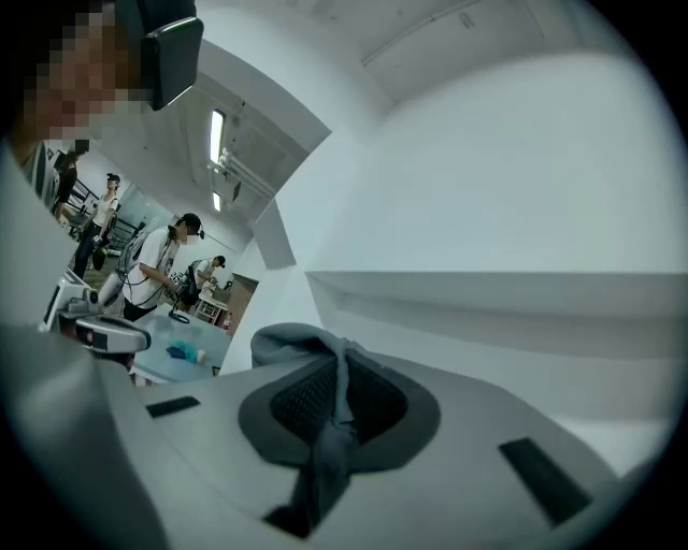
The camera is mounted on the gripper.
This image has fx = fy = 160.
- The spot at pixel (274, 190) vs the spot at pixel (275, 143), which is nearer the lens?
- the spot at pixel (275, 143)
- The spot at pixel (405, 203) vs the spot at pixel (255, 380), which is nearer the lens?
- the spot at pixel (255, 380)
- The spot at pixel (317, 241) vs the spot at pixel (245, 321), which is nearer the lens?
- the spot at pixel (317, 241)
